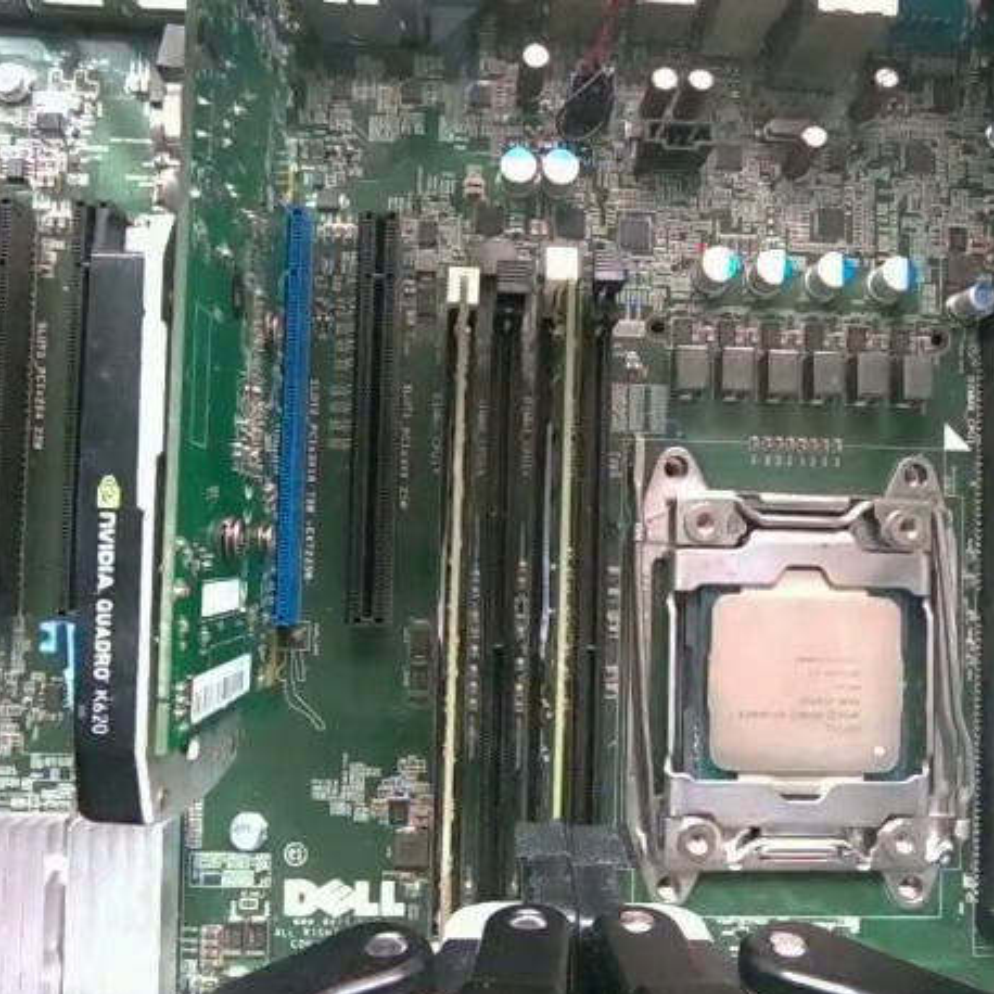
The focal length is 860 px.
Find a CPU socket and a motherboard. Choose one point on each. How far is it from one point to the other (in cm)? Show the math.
CPU socket: pixel (797, 715), depth ≈ 18.8 cm
Motherboard: pixel (411, 435), depth ≈ 19.3 cm
Difference in the image plane ≈ 10.5 cm
Depth difference = 19.3 - 18.8 = 0.5 cm
Straight-line distance = √(difference in the image plane² + depth difference²) = √(10.5² + 0.5²) = 10.5 cm
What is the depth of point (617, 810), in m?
0.192
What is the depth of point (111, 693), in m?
0.120
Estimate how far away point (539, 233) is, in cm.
19.6
